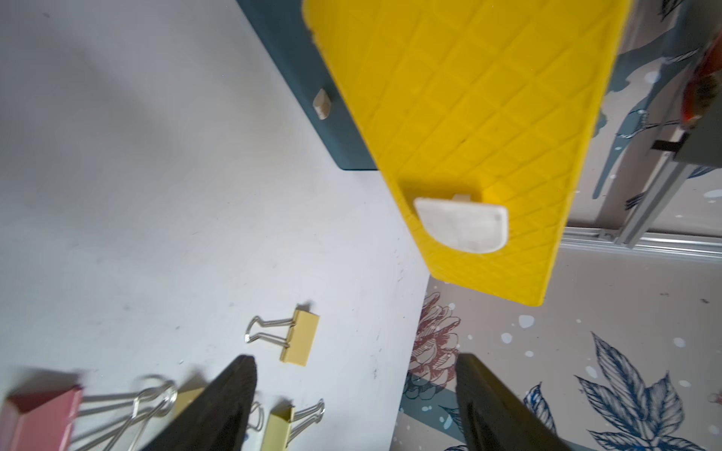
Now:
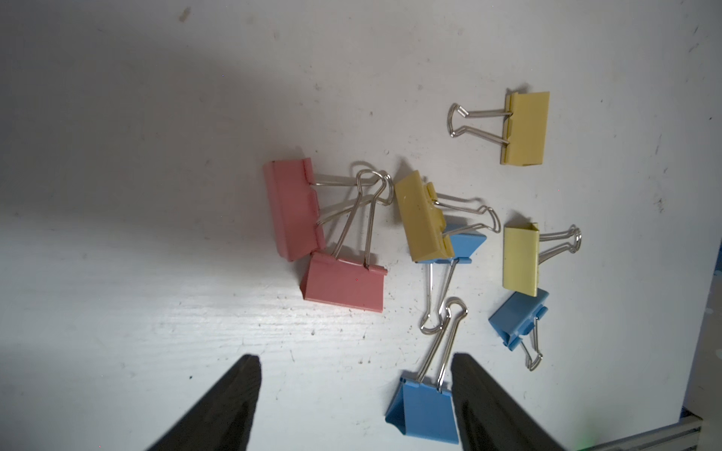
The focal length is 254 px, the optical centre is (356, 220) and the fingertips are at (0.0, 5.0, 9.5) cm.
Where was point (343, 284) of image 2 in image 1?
out of view
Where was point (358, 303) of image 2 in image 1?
out of view
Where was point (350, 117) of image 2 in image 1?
[153, 333]
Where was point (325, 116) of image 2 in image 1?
[124, 334]
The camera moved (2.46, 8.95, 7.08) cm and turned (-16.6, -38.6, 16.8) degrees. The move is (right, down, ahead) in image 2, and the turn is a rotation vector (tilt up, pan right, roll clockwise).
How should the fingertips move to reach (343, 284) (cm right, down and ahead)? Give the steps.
In image 1: out of view, so can't triangulate
Estimated depth ≈ 15.3 cm
Right of the camera ≈ -0.8 cm
Down from the camera ≈ 3.7 cm
Offset = (right, down, depth) - fingertips = (-0.8, 3.7, 15.3) - (0.0, 5.0, 9.5) = (-0.8, -1.3, 5.8) cm
Between the fingers? no
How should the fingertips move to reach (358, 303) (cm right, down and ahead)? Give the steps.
In image 1: out of view, so can't triangulate
Estimated depth ≈ 15.5 cm
Right of the camera ≈ 0.1 cm
Down from the camera ≈ 4.7 cm
Offset = (right, down, depth) - fingertips = (0.1, 4.7, 15.5) - (0.0, 5.0, 9.5) = (0.1, -0.3, 6.0) cm
Between the fingers? no
